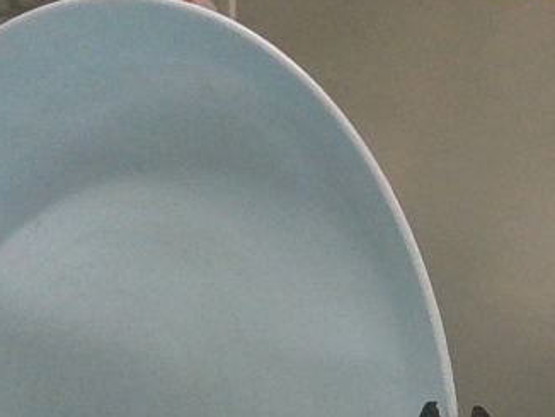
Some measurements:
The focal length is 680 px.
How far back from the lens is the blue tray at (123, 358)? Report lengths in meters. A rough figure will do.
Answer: That's 0.15 meters.
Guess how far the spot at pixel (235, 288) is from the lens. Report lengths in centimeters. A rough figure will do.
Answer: 14 centimeters.
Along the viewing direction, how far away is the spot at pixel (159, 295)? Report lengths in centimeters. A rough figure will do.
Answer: Somewhere near 15 centimeters.
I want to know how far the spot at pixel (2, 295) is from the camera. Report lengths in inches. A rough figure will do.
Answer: About 7 inches from the camera.
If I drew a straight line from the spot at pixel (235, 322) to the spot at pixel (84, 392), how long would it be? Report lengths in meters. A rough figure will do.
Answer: Roughly 0.04 meters.
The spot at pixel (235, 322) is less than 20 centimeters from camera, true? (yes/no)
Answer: yes
